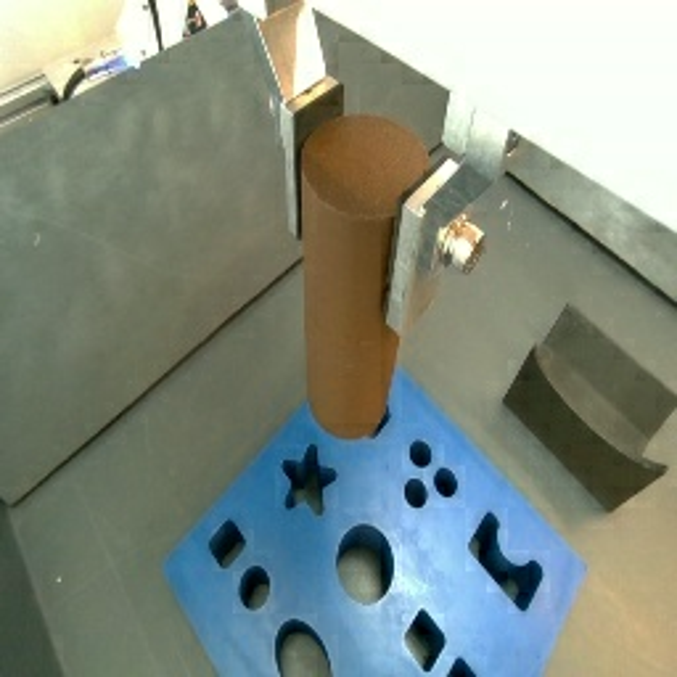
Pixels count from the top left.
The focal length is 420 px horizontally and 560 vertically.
**Question:** Which object has the greater depth, the tall brown cylindrical peg at x=353, y=278 or the blue block at x=400, y=596?
**Answer:** blue block

**Question:** camera to the point at x=329, y=551 longer than camera to the point at x=580, y=183? Yes or no?
**Answer:** No

**Question:** Is the point at x=424, y=56 more in the foreground than the point at x=294, y=173? Yes or no?
**Answer:** Yes

**Question:** Range to the point at x=252, y=204 in inches? Digits only.
**Answer:** 18.4

**Question:** Is the separation between the point at x=152, y=241 and the camera under 35 inches? Yes or no?
**Answer:** Yes

**Question:** What's the distance to the point at x=614, y=506 from the camera position in inches? Digits only.
**Answer:** 14.6

**Question:** Estimate how far the tall brown cylindrical peg at x=353, y=278 lies from the point at x=152, y=241 in the physical scene. (Unit: inches) Digits only.
**Answer:** 13.6

